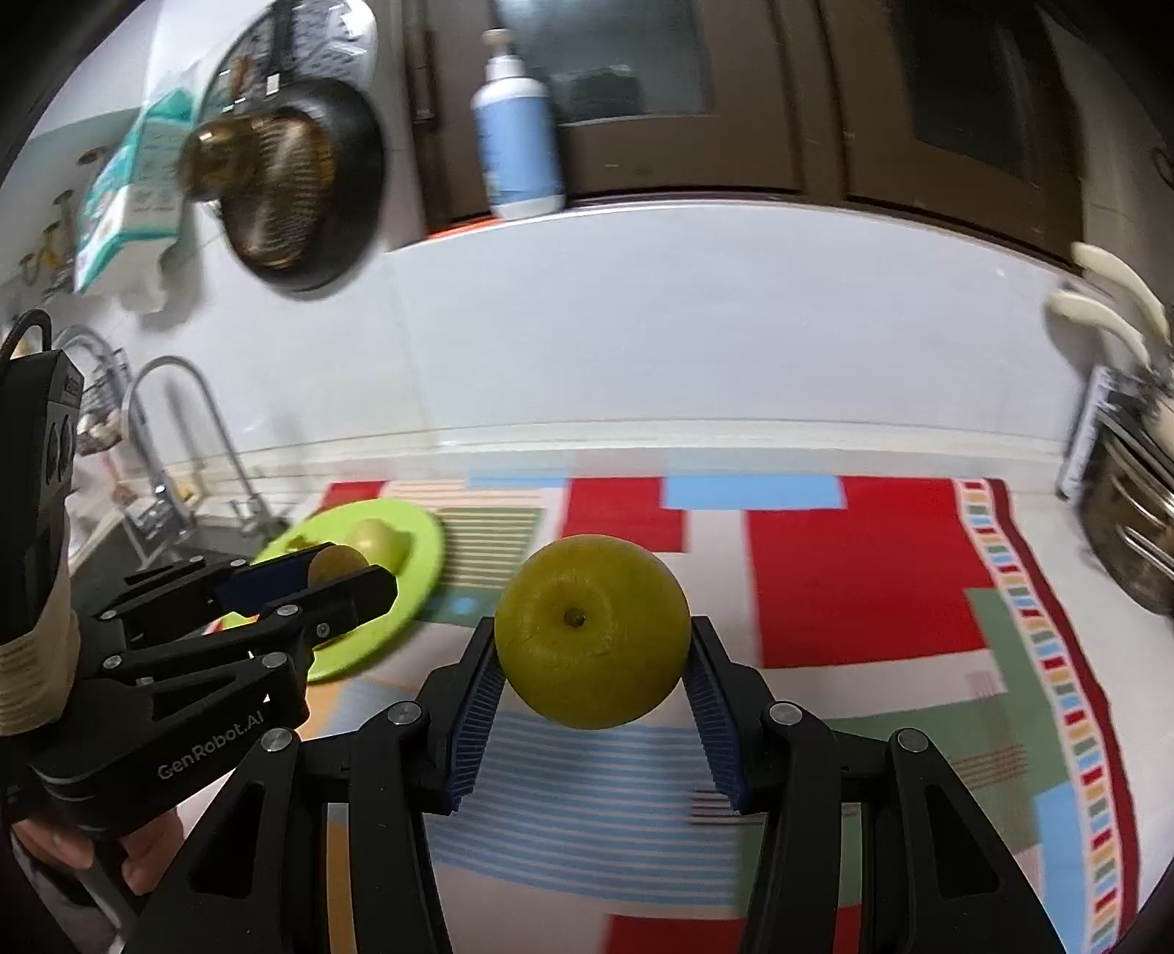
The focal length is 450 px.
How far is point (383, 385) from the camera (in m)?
0.421
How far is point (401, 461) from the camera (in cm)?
45.7
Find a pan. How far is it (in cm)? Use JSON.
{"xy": [301, 199], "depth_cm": 26.4}
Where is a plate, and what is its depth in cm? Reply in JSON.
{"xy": [423, 547], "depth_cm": 35.6}
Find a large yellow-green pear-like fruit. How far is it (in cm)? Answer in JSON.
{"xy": [591, 632], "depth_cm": 9.0}
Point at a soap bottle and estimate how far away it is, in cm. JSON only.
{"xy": [518, 140], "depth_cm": 27.3}
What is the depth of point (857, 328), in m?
0.312
